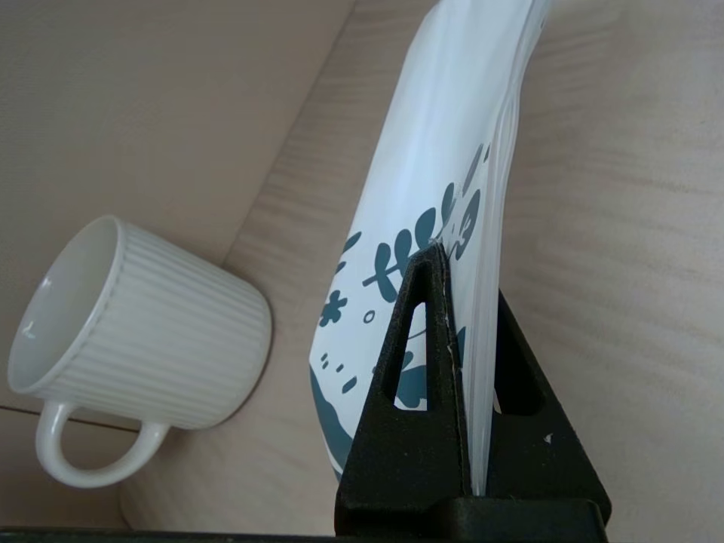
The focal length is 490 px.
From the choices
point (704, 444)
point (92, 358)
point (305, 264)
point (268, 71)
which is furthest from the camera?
point (268, 71)

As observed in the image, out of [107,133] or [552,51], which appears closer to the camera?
[552,51]

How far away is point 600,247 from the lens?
0.584ft

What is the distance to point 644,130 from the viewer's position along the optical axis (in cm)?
18.8

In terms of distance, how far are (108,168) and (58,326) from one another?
4.06 inches

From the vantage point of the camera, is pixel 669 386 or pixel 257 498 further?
pixel 257 498

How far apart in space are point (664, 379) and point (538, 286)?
0.183 feet

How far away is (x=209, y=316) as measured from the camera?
25.8 centimetres

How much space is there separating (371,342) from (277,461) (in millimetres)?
135

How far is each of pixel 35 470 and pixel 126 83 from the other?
238 mm

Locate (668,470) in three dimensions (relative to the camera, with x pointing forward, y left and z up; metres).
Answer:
(0.139, -0.093, -0.061)

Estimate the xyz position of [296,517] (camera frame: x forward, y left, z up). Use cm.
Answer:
(22.9, 3.0, -11.5)

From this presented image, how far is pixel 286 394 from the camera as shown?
265 millimetres

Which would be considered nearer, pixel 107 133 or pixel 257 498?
pixel 257 498

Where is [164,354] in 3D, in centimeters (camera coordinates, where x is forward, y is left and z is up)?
(24.2, 9.4, -4.0)

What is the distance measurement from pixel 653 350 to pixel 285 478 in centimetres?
17.9

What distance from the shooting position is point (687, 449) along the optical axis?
0.456ft

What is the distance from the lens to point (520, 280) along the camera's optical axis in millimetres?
193

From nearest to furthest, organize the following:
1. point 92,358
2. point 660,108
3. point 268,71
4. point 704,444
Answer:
point 704,444 → point 660,108 → point 92,358 → point 268,71

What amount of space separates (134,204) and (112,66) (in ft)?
0.27

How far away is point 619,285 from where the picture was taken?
168 mm

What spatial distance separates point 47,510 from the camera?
31.0cm

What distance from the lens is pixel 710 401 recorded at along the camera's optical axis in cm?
14.0
